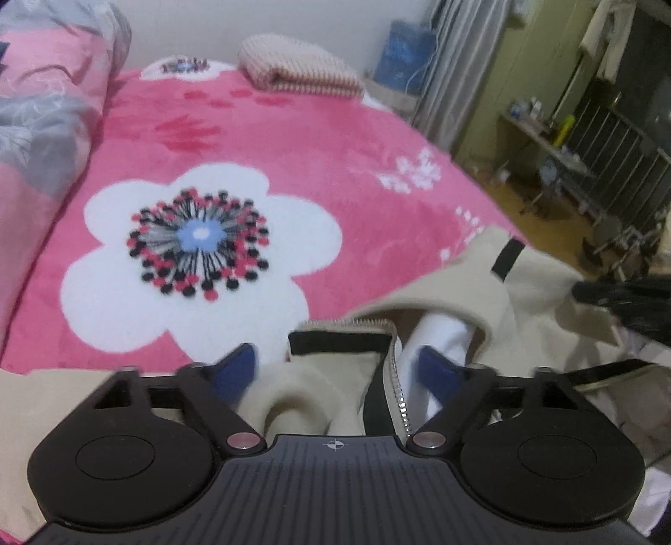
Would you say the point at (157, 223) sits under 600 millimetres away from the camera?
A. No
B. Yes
B

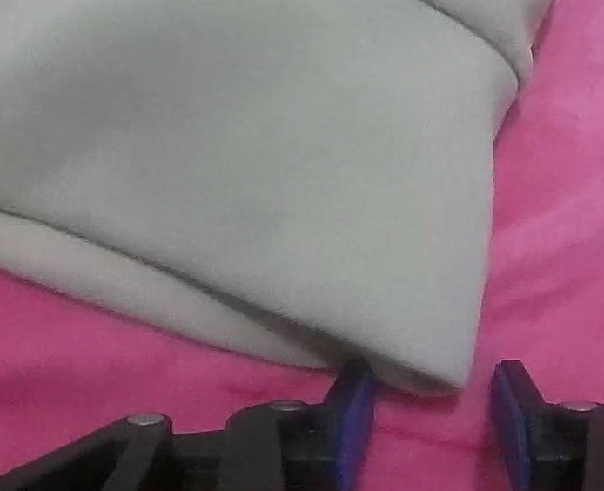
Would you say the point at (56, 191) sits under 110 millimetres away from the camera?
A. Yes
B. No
B

